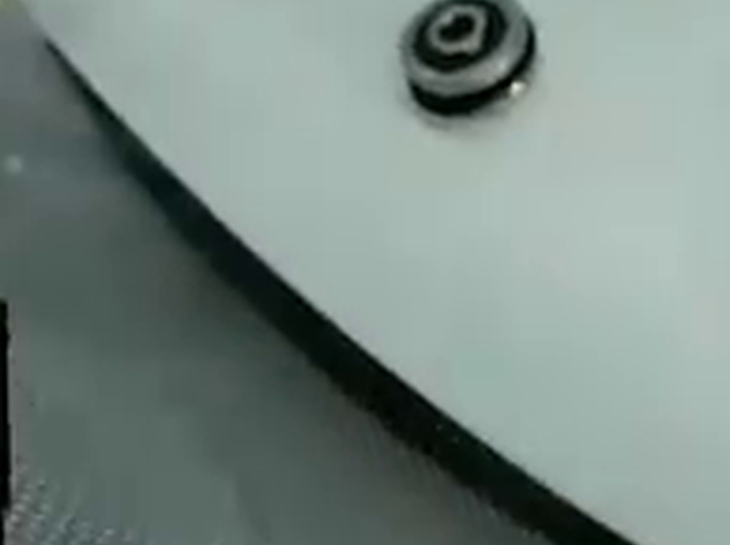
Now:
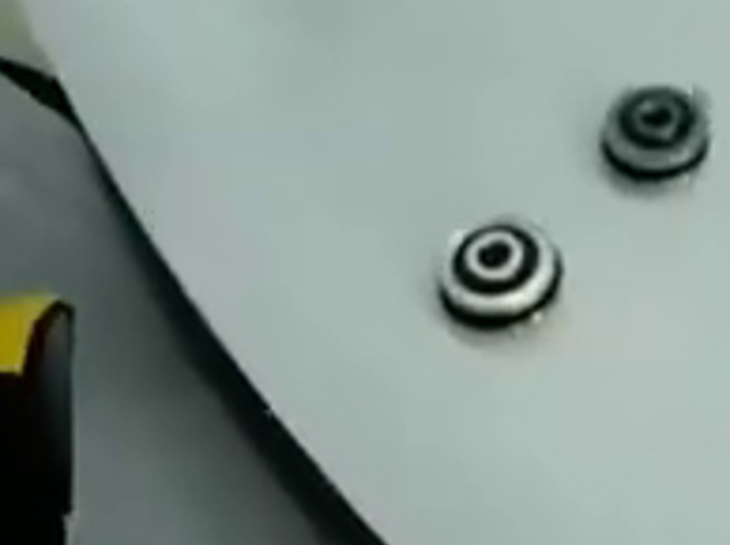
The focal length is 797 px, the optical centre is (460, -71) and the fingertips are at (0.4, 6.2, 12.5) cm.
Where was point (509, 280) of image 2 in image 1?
[477, 51]
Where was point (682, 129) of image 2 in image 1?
out of view
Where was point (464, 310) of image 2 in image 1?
[434, 93]
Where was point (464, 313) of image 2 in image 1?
[435, 97]
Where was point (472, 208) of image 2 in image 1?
out of view
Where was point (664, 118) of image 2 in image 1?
out of view
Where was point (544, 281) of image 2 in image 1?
[516, 49]
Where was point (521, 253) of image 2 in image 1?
[485, 23]
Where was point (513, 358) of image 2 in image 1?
[492, 138]
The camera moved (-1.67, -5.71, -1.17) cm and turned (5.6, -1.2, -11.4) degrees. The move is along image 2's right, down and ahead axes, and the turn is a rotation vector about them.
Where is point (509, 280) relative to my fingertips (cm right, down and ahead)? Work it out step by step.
Same point in image 1: (477, 51)
Lens distortion: too large to triangulate
Depth: about 24.7 cm
Right of the camera: about 1.6 cm
Down from the camera: about 11.7 cm
Offset = (right, down, depth) - fingertips = (1.6, 11.7, 24.7) - (0.4, 6.2, 12.5) = (1.2, 5.5, 12.2) cm
Between the fingers? no
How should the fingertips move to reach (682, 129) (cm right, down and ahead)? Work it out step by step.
Same point in image 1: out of view, so can't triangulate
Depth: about 29.2 cm
Right of the camera: about 8.6 cm
Down from the camera: about 7.7 cm
Offset = (right, down, depth) - fingertips = (8.6, 7.7, 29.2) - (0.4, 6.2, 12.5) = (8.2, 1.5, 16.7) cm
Between the fingers? no
